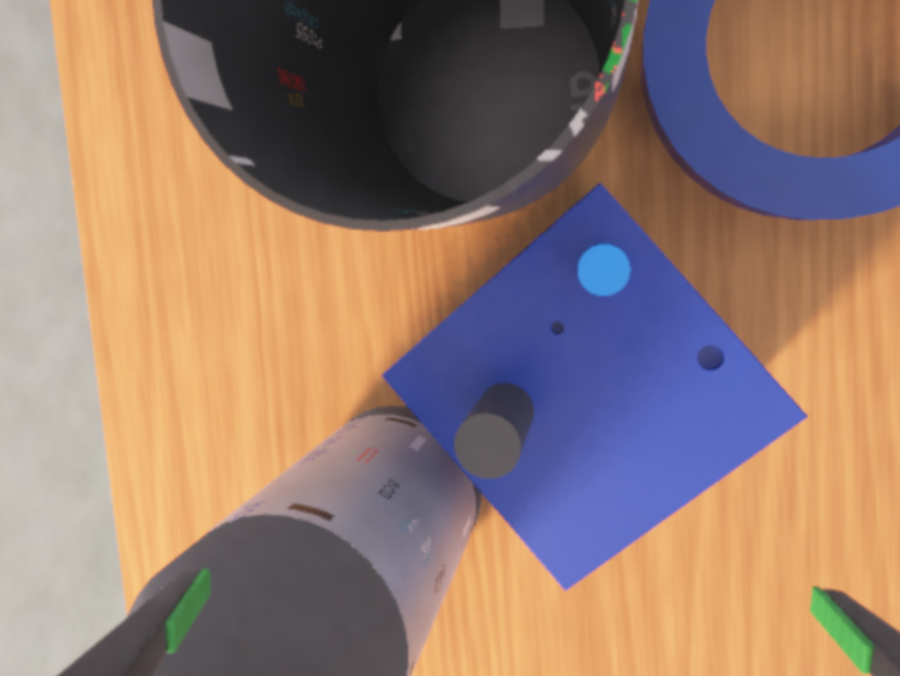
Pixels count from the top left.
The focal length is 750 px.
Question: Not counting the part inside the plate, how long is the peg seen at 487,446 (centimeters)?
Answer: 3.7

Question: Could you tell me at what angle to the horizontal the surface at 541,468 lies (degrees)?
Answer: 0

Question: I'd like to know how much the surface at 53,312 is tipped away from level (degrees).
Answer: 90

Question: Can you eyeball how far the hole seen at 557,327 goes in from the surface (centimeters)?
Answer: 0.4

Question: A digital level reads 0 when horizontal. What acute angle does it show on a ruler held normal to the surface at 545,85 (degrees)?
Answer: 90

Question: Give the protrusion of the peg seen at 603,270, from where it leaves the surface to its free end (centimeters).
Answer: 0.9

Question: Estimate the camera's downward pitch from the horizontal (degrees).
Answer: 75

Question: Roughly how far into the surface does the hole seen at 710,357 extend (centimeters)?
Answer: 0.4

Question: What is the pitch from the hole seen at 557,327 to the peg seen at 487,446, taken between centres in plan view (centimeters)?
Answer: 3.0

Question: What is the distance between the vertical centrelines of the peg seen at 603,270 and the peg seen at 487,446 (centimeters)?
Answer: 5.2

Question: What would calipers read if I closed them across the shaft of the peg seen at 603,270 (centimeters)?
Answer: 1.4

